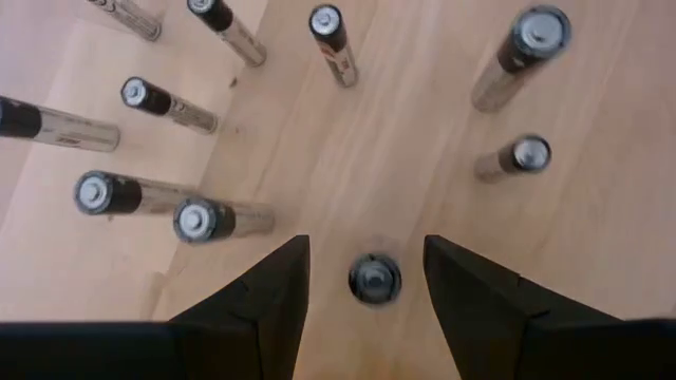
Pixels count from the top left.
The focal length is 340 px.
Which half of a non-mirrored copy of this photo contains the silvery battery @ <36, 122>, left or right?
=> left
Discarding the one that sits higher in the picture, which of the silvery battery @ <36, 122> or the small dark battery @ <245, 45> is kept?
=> the silvery battery
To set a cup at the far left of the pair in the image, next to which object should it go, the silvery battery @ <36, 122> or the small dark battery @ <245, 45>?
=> the silvery battery
